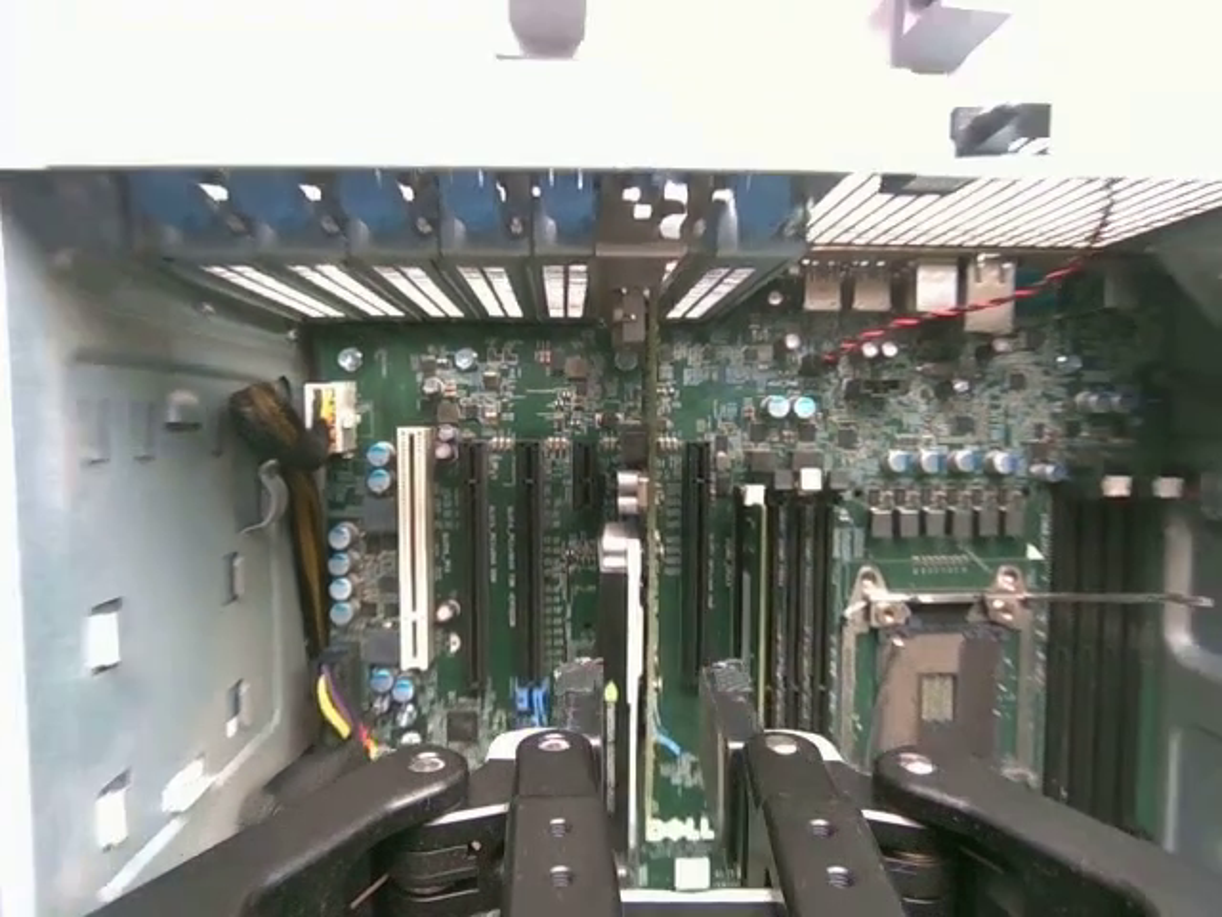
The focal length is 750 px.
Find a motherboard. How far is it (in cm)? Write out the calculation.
Pixel: (825, 497)
Edges: (330, 620), (1090, 561)
Apparent span = √((1090 - 330)² + (620 - 561)²) = 762 px
Actual span ≈ 28.7 cm
Distance from the camera = focal length × actual span / apparent span = 750 × 28.7 / 762 = 28.2 cm
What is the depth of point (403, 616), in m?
0.266
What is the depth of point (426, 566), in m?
0.266
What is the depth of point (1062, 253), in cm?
25.0
